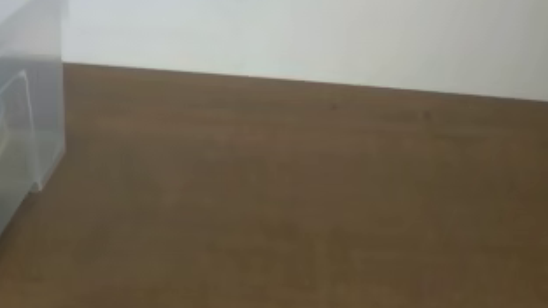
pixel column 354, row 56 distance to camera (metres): 0.598
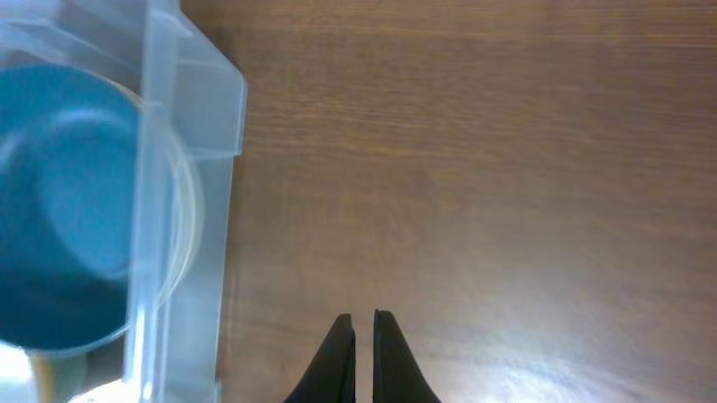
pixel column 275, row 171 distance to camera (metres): 0.310
